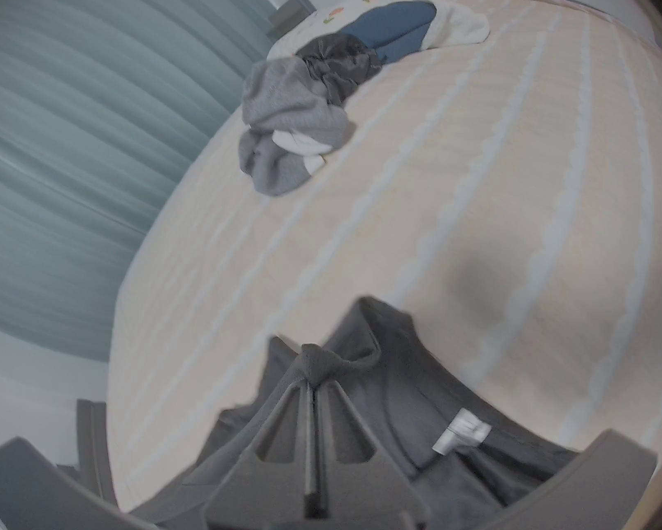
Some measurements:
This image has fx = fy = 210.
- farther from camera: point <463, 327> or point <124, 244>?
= point <124, 244>
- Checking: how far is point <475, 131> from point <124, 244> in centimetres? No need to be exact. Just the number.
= 185
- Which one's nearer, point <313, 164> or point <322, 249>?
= point <322, 249>
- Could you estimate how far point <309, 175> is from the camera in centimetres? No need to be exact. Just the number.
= 26
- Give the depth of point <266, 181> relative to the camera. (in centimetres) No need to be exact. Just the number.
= 28
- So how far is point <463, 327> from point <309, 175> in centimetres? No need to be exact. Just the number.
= 23
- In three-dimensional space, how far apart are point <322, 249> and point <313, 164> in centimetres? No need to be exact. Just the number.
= 12
